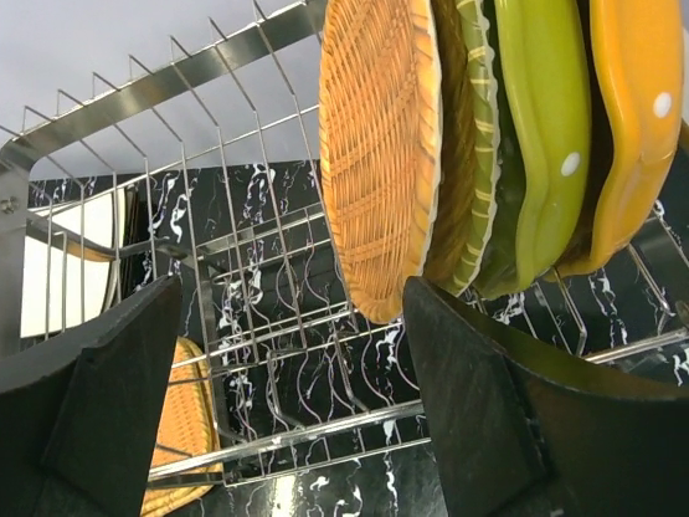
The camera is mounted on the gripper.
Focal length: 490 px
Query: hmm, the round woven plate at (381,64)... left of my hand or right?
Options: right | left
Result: right
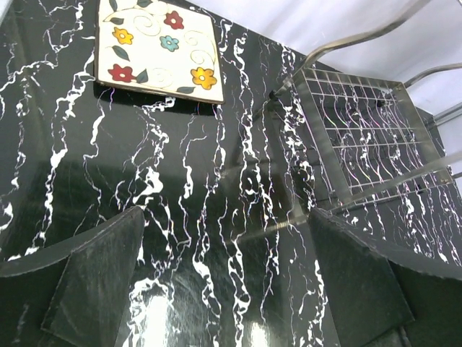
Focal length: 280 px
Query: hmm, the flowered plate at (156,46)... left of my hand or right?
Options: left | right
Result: left
